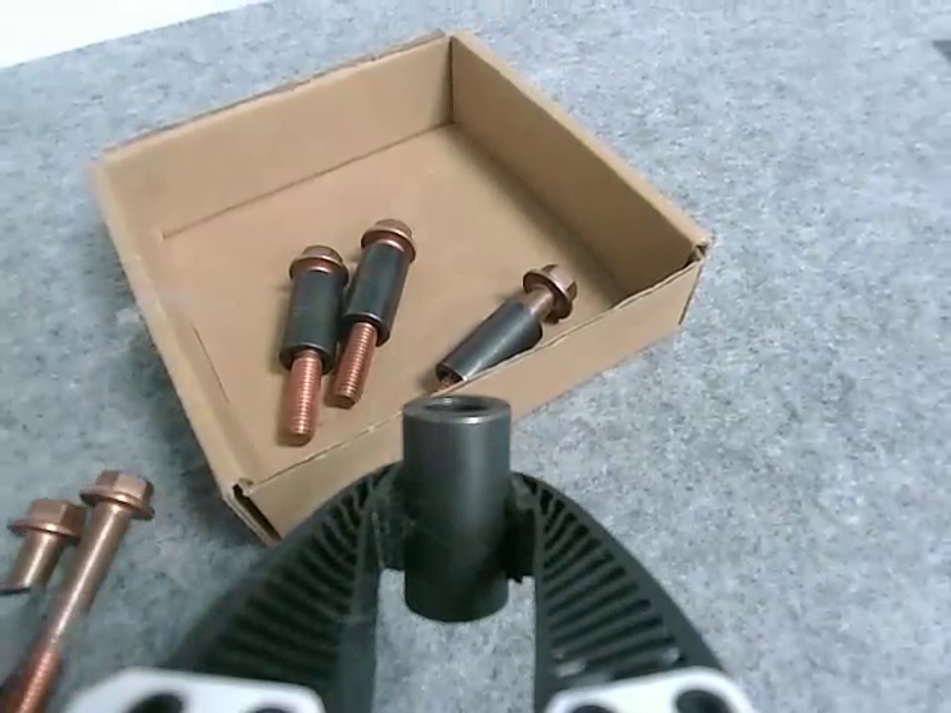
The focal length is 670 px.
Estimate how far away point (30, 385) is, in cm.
22.6
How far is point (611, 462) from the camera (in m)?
0.202
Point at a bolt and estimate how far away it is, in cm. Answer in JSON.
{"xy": [51, 526], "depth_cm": 17.5}
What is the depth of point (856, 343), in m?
0.226
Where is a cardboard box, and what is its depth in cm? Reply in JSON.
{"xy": [424, 134], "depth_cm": 29.9}
